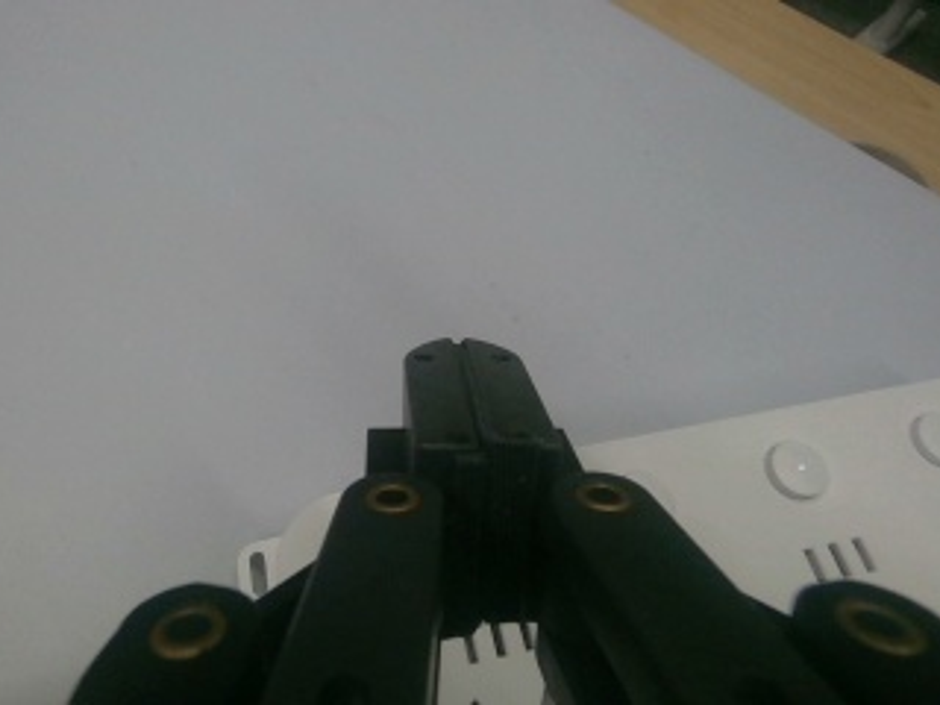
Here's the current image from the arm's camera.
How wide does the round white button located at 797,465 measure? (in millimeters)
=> About 15 millimeters.
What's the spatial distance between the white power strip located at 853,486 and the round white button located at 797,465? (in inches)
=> Around 0.6 inches, point to point.
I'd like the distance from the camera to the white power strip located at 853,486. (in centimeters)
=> 15.9 centimeters from the camera.
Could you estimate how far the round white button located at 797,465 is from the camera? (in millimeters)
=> Somewhere near 160 millimeters.
